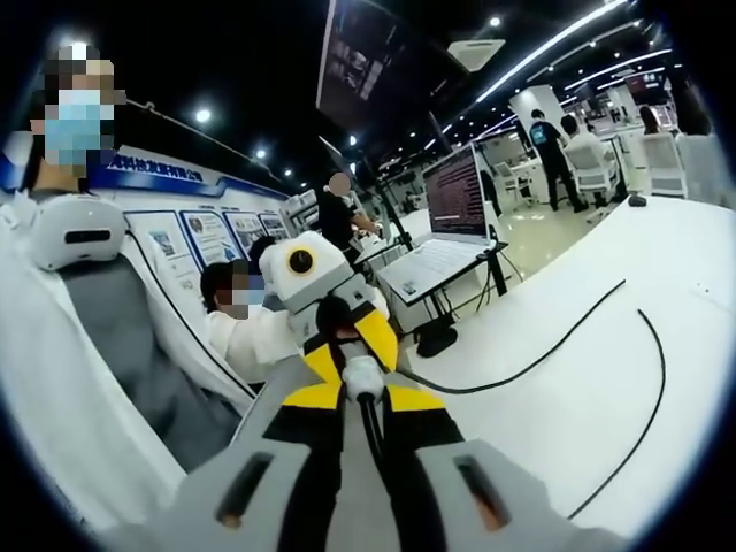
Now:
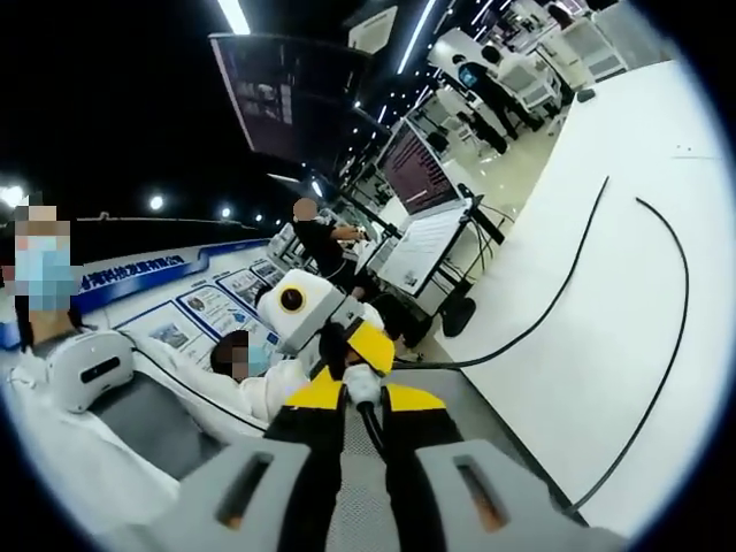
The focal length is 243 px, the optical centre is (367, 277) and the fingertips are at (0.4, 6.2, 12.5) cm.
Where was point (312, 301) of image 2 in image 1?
[320, 269]
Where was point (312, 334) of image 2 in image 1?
[311, 301]
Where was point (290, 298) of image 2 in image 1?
[300, 259]
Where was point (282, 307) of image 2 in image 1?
[289, 265]
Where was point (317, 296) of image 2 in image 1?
[327, 266]
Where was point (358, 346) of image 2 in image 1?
[365, 334]
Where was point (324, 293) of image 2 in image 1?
[334, 266]
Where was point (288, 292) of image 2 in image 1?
[300, 253]
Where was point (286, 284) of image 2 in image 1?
[301, 244]
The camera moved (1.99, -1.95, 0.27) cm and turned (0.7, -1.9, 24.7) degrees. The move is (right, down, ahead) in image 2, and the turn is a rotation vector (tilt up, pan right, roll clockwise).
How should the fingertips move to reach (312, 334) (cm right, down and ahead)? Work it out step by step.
Match in image 1: (311, 301)
Lens distortion: too large to triangulate
Depth by eye ~ 23.6 cm
Right of the camera ~ -5.6 cm
Down from the camera ~ 5.7 cm
Offset = (right, down, depth) - fingertips = (-5.6, 5.7, 23.6) - (0.4, 6.2, 12.5) = (-6.0, -0.5, 11.1) cm
Between the fingers? no
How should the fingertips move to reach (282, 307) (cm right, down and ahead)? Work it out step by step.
Match in image 1: (289, 265)
Lens distortion: too large to triangulate
Depth by eye ~ 23.2 cm
Right of the camera ~ -8.6 cm
Down from the camera ~ 3.0 cm
Offset = (right, down, depth) - fingertips = (-8.6, 3.0, 23.2) - (0.4, 6.2, 12.5) = (-9.0, -3.2, 10.7) cm
Between the fingers? no
